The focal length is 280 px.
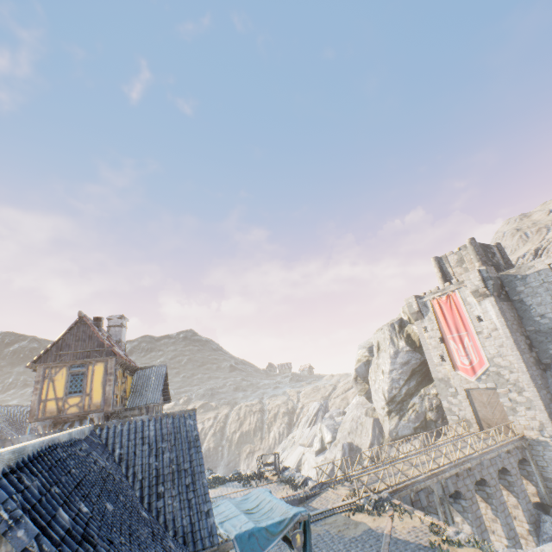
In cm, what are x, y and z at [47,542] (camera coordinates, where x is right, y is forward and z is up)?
(-185, 224, -216)

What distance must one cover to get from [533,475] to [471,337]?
451 inches

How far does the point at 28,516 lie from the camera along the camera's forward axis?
7.68ft

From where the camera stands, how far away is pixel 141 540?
15.2 feet

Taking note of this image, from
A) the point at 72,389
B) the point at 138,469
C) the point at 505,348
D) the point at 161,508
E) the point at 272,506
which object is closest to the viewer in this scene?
the point at 161,508

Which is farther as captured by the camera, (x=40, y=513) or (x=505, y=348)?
(x=505, y=348)

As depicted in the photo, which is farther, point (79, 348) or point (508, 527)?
point (508, 527)

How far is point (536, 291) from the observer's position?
84.4 ft

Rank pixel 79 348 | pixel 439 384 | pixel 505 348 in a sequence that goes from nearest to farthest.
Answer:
1. pixel 79 348
2. pixel 505 348
3. pixel 439 384

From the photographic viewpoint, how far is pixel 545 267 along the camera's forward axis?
25.2 m

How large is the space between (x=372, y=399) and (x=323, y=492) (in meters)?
28.2

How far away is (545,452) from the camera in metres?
22.4

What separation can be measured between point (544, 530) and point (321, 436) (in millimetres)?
29258

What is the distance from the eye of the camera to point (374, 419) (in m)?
39.3

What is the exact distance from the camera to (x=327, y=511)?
50.5 ft

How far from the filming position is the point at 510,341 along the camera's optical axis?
2481 centimetres

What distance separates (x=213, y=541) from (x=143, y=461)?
283 cm

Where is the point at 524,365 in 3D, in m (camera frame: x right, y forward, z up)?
(21.48, 23.83, -7.71)

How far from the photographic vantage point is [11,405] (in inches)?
1042

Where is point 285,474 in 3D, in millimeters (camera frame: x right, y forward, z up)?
(757, 23078, -16623)

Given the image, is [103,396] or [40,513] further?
[103,396]

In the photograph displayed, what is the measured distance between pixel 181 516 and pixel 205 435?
2586 inches

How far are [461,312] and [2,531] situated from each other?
3407 centimetres
